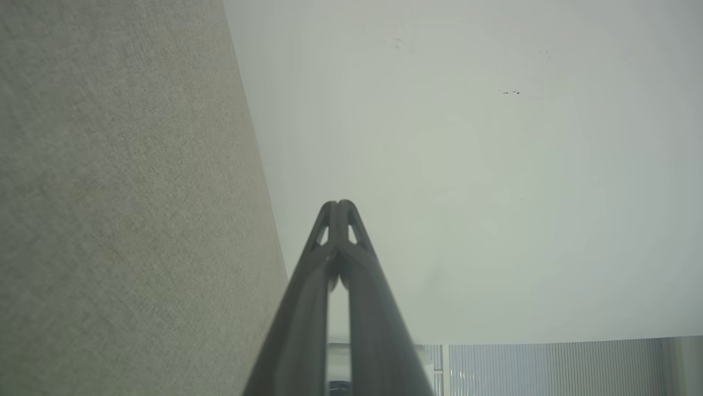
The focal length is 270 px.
Query: Which is the more distant of pixel column 106, row 285 and pixel column 411, row 109? Answer in a sentence.
Result: Comparing how far pixel column 106, row 285 and pixel column 411, row 109 are from the camera, the farther is pixel column 411, row 109.
Query: What distance separates pixel column 323, row 160 from the camera in centimeters? Roughly is fine. Answer in a sentence.
Result: The camera's distance to pixel column 323, row 160 comes out to 63cm.
Query: Less than 80cm from the camera: is that where pixel column 408, row 23 is?
Result: Yes
